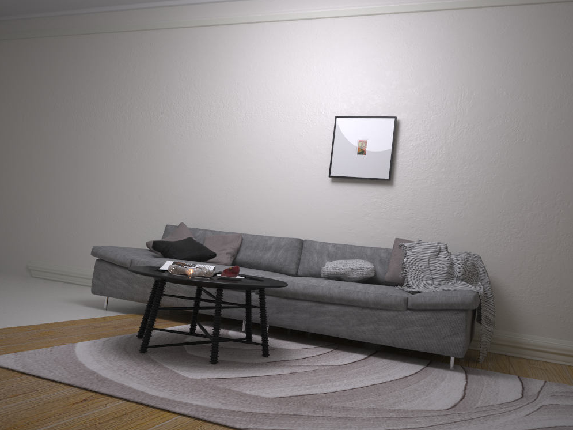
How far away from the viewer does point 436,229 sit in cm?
432

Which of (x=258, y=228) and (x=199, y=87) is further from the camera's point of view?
(x=199, y=87)

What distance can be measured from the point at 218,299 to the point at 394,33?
3156 mm

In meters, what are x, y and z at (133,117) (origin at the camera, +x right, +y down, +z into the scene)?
(-1.70, -1.08, 5.76)

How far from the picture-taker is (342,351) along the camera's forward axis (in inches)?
134

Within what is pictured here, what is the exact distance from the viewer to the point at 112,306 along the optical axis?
4444 millimetres

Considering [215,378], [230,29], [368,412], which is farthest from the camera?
[230,29]

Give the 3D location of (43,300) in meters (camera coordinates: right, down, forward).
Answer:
(-2.06, 0.72, 4.43)

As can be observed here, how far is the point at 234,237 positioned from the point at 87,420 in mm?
2900

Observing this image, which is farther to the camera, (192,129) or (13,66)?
(13,66)

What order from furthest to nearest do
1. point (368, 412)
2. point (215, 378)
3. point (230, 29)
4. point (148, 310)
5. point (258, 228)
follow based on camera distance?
1. point (230, 29)
2. point (258, 228)
3. point (148, 310)
4. point (215, 378)
5. point (368, 412)

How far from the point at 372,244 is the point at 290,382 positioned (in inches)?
88.9

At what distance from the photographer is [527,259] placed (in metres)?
4.01

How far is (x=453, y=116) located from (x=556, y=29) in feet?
3.47

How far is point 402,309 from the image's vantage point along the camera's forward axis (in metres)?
3.23

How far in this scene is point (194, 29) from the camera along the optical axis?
5550mm

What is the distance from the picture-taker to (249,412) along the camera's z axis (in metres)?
1.97

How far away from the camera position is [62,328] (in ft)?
10.7

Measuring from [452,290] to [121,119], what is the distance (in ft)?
13.5

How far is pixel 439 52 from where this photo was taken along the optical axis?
4.47 m

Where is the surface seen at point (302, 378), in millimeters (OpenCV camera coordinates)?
(82, 822, 2567)

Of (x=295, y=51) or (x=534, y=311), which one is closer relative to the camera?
(x=534, y=311)

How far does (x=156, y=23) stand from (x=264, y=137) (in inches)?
76.2
